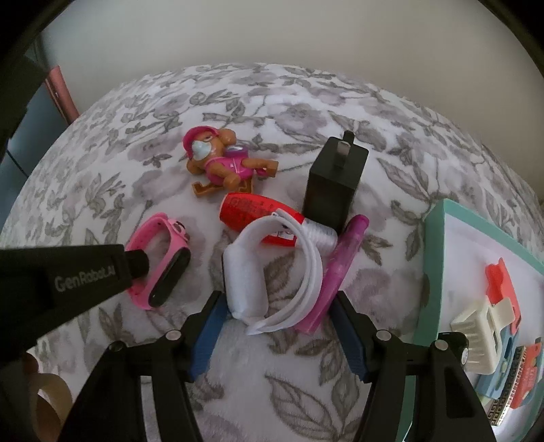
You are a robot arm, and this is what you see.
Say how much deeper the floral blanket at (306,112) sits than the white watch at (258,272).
3.6 in
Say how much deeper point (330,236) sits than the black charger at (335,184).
0.9 in
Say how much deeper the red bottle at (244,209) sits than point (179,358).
2.4 in
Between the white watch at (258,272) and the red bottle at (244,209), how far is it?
1.5 in
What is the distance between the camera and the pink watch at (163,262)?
4.5 in
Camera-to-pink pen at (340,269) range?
4.5 in
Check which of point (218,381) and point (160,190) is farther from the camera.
Point (160,190)
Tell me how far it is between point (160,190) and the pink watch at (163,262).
3.2 in
